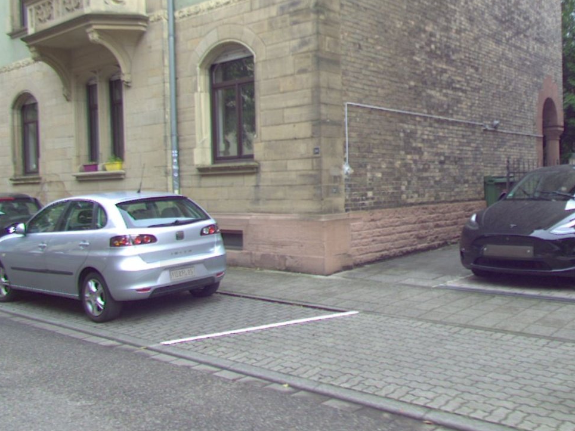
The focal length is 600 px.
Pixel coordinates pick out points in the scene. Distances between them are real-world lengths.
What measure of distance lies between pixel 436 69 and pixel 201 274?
6.37 m

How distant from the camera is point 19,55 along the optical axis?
16251 mm

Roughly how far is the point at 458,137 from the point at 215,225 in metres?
6.26

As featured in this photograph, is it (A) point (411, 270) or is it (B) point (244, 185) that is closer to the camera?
(A) point (411, 270)

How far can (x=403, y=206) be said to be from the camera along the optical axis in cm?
1050

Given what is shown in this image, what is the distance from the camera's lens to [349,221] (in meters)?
9.37

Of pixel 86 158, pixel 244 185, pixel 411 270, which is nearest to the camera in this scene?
pixel 411 270

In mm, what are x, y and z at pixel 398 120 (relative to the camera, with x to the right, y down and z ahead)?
(1984, -1645, 10388)

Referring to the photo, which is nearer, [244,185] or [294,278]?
[294,278]

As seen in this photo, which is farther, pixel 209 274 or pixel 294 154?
pixel 294 154

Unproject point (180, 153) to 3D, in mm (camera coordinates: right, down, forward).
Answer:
(-1953, -1142, 11650)

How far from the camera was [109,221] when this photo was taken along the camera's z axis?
7.19 meters

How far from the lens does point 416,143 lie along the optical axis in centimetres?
1081

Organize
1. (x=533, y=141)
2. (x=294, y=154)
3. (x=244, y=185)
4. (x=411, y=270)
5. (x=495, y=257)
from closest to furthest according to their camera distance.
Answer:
1. (x=495, y=257)
2. (x=411, y=270)
3. (x=294, y=154)
4. (x=244, y=185)
5. (x=533, y=141)

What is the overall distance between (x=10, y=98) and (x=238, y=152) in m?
8.78

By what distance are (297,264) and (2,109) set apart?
37.1ft

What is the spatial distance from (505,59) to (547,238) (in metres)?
9.02

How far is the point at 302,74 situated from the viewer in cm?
925

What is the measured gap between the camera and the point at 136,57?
12162 mm

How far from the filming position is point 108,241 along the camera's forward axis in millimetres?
7123

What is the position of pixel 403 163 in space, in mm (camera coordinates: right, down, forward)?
(2094, -919, 10545)

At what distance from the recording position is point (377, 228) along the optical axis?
9.94m

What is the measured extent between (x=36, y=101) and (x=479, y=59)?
11095 millimetres
